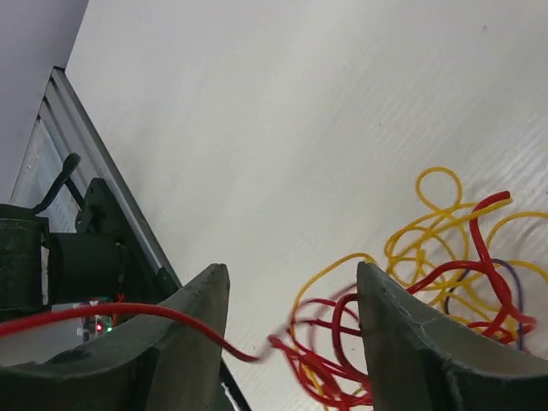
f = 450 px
Measured from the camera, the spot at pixel (71,358) is 7 cm away.
Taking depth into account, the spot at pixel (45,349) and the spot at pixel (236,33) are 45 cm apart.
Measured point to point, the spot at pixel (131,283) and the spot at pixel (71,358) are 35 cm apart.
In the comparison between the spot at pixel (6,60) and the spot at pixel (236,33), the closer to the camera is the spot at pixel (236,33).
